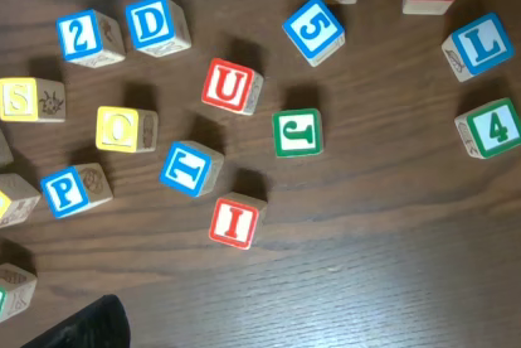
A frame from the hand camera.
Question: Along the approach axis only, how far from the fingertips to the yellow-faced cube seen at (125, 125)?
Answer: around 19.4 centimetres

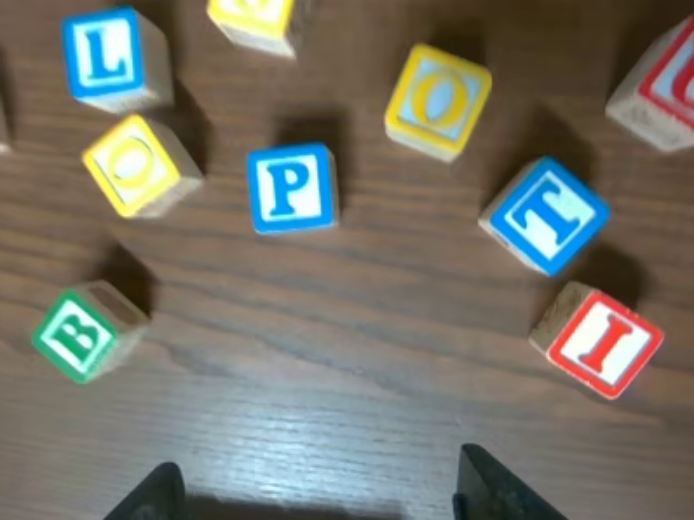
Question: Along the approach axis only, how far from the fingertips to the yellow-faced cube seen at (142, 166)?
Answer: around 14.5 centimetres

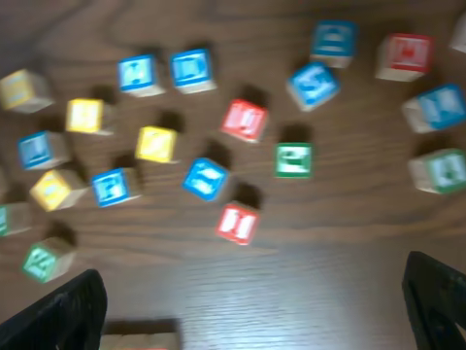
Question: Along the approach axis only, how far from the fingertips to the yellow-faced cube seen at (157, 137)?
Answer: around 20.5 centimetres

